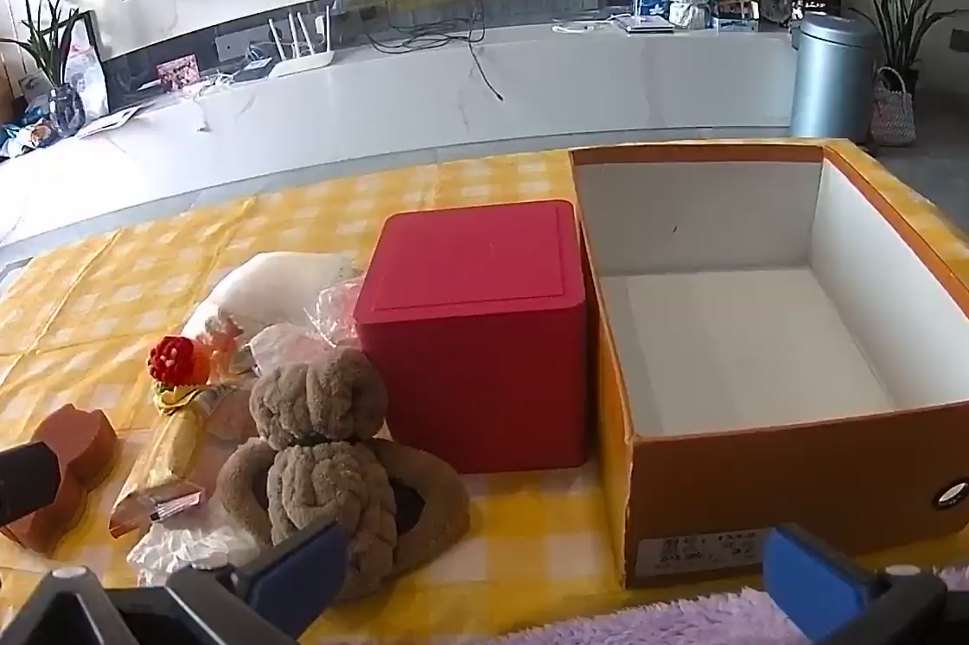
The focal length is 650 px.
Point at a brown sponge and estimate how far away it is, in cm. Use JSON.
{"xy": [72, 466], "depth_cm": 35.2}
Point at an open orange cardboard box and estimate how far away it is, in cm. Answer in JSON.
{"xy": [828, 475], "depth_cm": 26.5}
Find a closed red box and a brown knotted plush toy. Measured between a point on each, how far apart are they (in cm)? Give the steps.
Closed red box: at (482, 337), depth ≈ 31.6 cm
Brown knotted plush toy: at (335, 458), depth ≈ 30.6 cm
Gap in the image plane ≈ 9.4 cm
Depth gap = 31.6 - 30.6 = 1.0 cm
Straight-line distance = sqrt(gap in the image plane^2 + depth gap^2) = sqrt(9.4^2 + 1.0^2) = 9.5 cm
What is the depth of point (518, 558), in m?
0.33
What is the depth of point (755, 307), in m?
0.49
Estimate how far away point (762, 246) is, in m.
0.52
